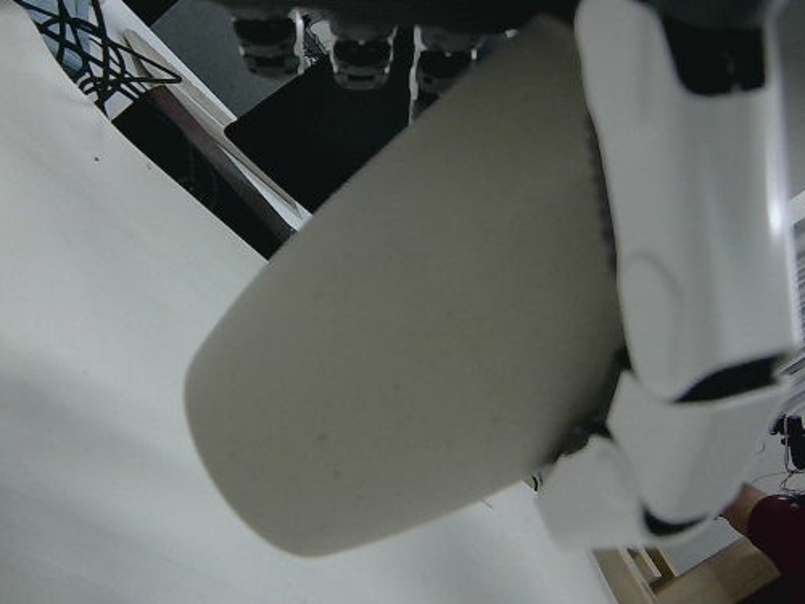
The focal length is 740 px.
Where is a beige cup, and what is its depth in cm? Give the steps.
Position in the image: (398, 348)
Opposite edges: (332, 197), (558, 447)
Size in pixels = √((558 - 332)² + (447 - 197)²) = 337 px
Actual size ≈ 5.3 cm
Depth = focal length · actual size / size in pixels = 740 · 5.3 / 337 = 11.6 cm
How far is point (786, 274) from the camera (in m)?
0.07
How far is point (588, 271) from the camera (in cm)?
10.5
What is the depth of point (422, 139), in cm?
11.4
